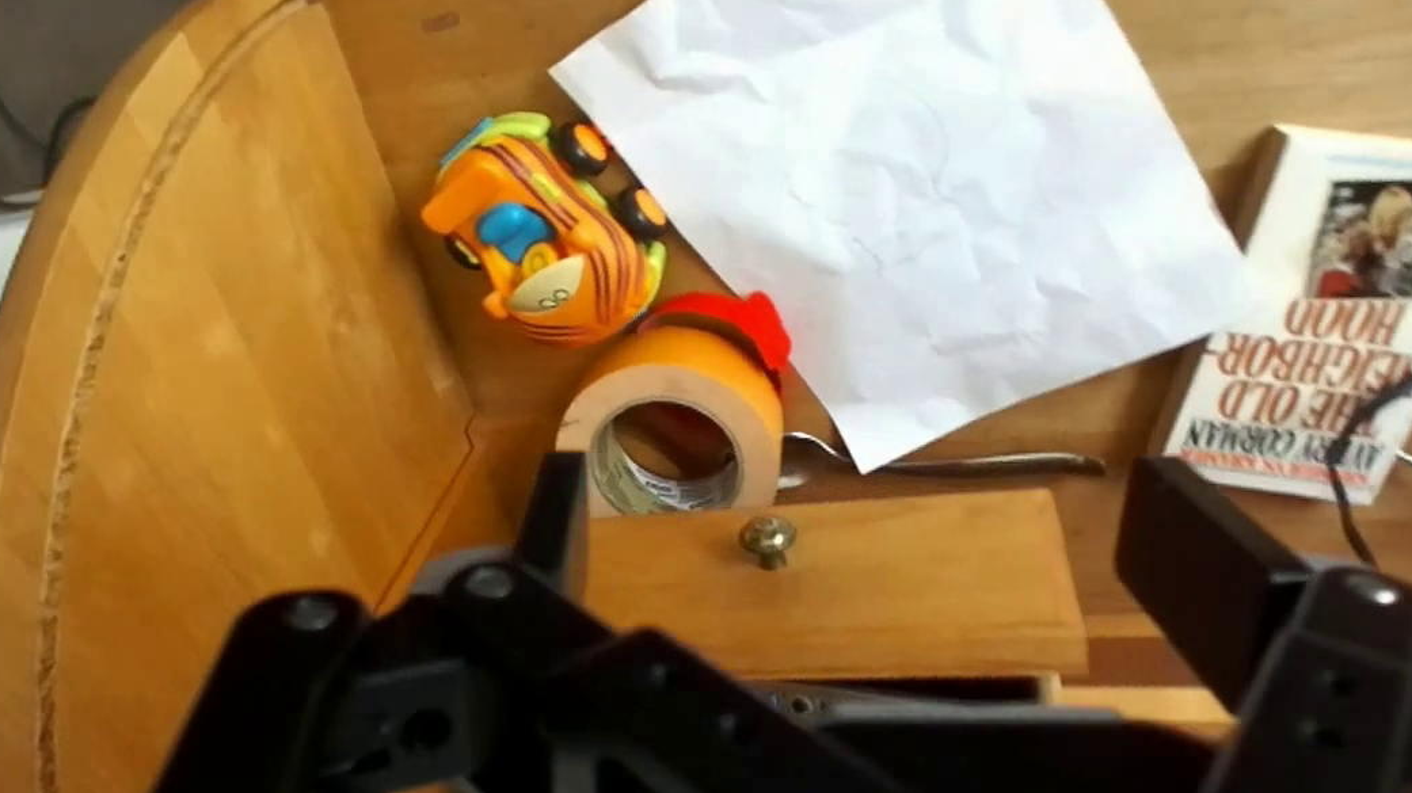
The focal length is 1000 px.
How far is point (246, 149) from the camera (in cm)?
42.6
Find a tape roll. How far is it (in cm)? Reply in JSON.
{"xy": [682, 382], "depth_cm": 49.7}
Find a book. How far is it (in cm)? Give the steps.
Pixel: (1334, 309)
Edge pixels: (1278, 494), (1408, 140)
Span in pixels = sqrt((1408 - 1278)^2 + (494 - 140)^2) = 377 px
Real span: about 18.1 cm
Depth = focal length * real span / span in pixels = 1000 * 18.1 / 377 = 48.0 cm
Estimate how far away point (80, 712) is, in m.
0.317
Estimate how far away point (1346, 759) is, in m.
0.081
